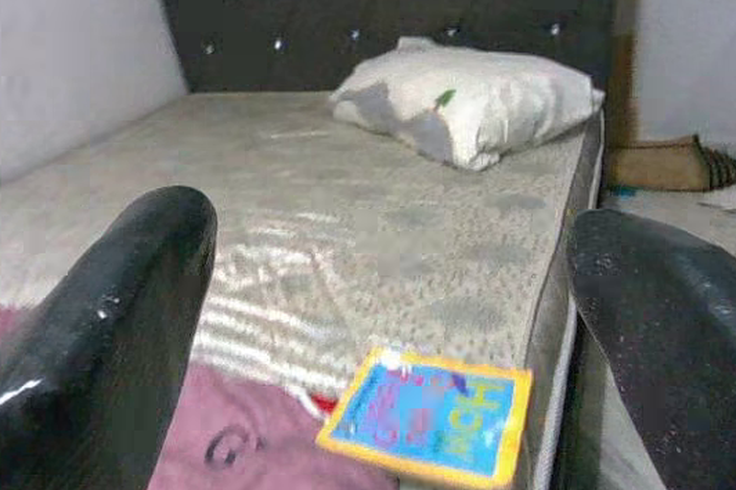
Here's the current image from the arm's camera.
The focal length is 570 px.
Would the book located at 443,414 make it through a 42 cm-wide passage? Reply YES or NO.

YES

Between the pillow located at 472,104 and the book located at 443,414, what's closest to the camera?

The book

